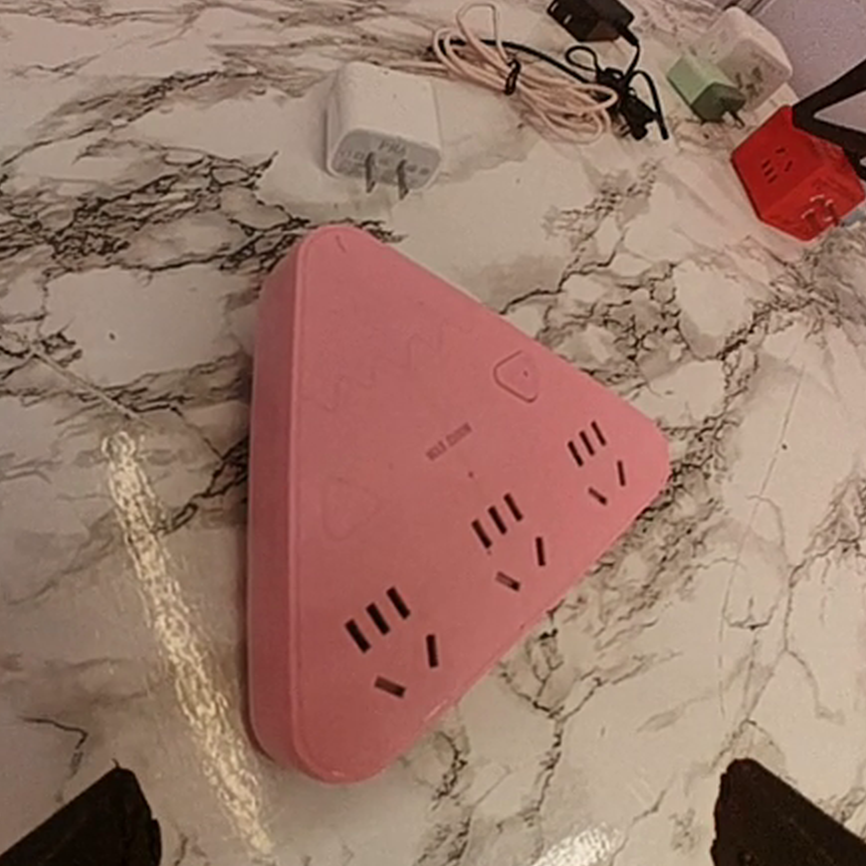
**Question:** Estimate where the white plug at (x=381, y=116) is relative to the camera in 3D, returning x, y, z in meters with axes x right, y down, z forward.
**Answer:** [-0.017, -0.126, 0.222]

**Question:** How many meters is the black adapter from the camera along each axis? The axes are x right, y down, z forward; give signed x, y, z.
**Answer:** [0.106, -0.283, 0.354]

